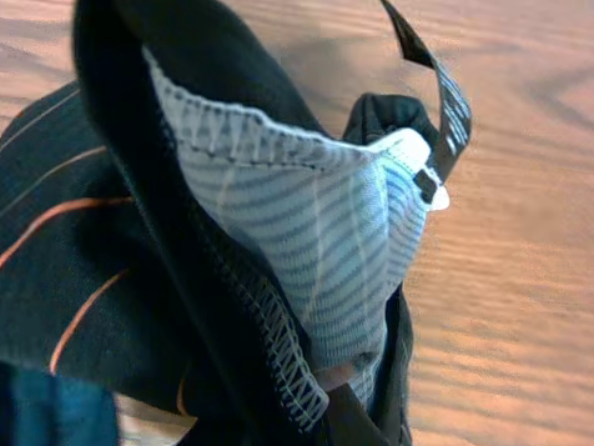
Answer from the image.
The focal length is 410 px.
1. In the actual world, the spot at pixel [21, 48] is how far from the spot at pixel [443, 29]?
Around 31.4 cm
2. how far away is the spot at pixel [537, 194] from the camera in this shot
Around 28.8 cm
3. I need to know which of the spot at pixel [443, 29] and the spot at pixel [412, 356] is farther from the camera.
The spot at pixel [443, 29]
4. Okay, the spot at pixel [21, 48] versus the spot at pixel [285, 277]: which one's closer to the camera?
The spot at pixel [285, 277]
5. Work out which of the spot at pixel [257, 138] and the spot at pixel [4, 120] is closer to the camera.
The spot at pixel [257, 138]
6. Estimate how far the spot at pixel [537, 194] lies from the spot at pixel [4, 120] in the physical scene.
Around 37.3 cm
